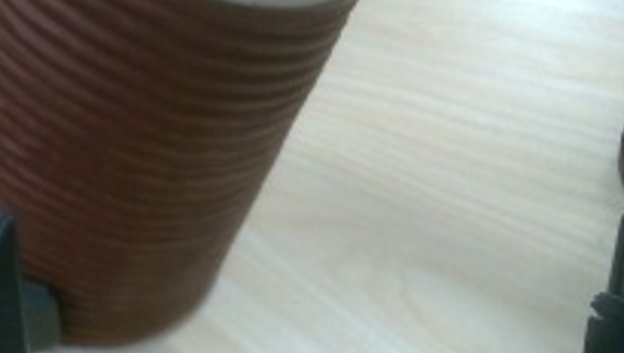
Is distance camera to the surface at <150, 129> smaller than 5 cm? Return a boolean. False
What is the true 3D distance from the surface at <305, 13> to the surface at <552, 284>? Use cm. 18.9 cm
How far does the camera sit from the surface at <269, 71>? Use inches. 4.4 in
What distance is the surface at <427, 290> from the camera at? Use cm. 26.6 cm
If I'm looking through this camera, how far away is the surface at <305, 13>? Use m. 0.106 m
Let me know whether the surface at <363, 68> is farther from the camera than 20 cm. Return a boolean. True
